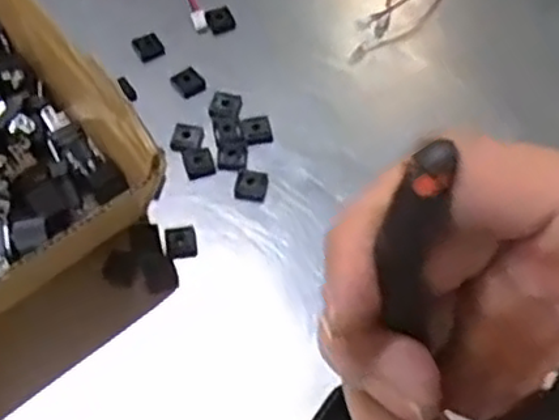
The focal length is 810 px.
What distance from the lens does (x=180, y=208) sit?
1.151 ft

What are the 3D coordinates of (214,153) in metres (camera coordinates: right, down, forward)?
(-0.030, -0.025, 0.369)

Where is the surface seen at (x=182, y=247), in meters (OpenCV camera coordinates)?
(-0.041, 0.016, 0.339)

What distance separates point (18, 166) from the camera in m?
0.32

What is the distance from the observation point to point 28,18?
0.33 m

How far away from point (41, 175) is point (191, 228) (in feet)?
0.22

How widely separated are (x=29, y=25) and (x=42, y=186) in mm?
70

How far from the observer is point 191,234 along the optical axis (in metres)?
0.34

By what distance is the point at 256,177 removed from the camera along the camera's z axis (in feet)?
1.19

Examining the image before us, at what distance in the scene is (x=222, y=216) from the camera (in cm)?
35.0

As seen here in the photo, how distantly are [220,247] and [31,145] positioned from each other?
0.293 ft

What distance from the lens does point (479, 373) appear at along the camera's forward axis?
202 millimetres

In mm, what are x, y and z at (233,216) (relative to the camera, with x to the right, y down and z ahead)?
(-20, 3, 351)

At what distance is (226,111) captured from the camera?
38.1cm

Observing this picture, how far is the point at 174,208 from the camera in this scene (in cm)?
35.1
